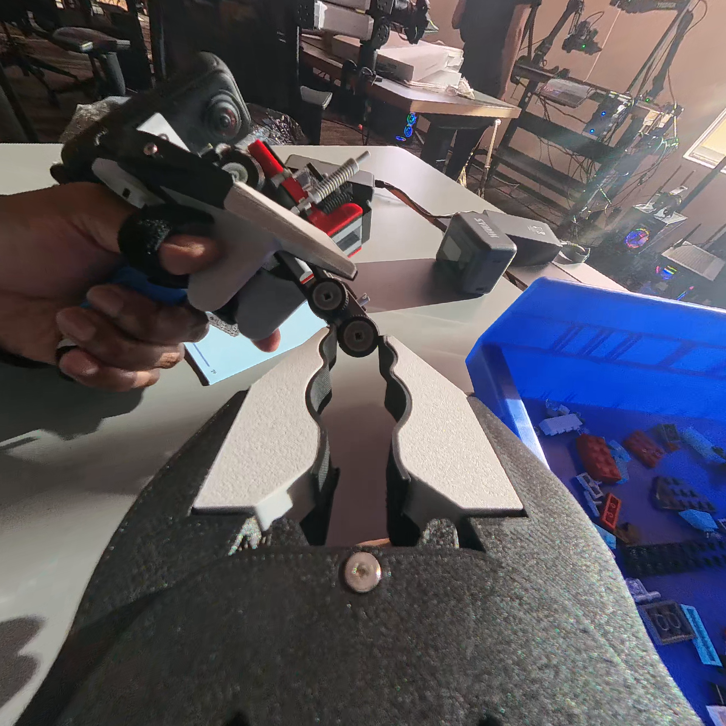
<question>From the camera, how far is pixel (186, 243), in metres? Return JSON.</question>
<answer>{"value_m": 0.13}</answer>
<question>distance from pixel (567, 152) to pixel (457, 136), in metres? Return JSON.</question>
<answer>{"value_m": 1.71}</answer>
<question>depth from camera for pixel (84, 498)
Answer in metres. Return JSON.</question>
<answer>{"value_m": 0.15}</answer>
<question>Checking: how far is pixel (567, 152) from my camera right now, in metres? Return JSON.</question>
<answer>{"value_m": 2.53}</answer>
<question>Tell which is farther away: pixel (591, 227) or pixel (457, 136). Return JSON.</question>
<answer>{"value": "pixel (591, 227)"}</answer>
